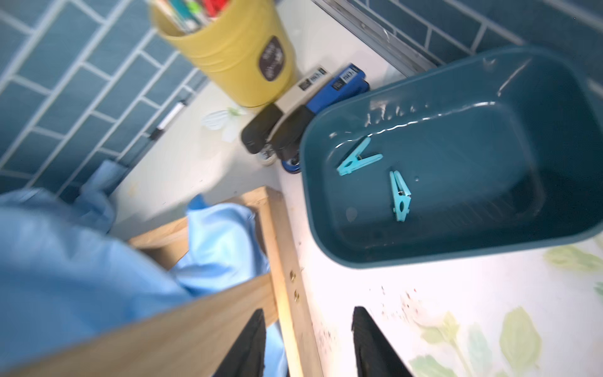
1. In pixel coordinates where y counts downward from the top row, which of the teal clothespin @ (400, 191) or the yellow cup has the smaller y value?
the yellow cup
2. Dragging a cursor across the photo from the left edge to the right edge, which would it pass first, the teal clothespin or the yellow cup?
the yellow cup
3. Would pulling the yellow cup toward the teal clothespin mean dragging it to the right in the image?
yes
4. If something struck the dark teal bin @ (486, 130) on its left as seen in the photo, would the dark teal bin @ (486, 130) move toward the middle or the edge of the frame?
the edge
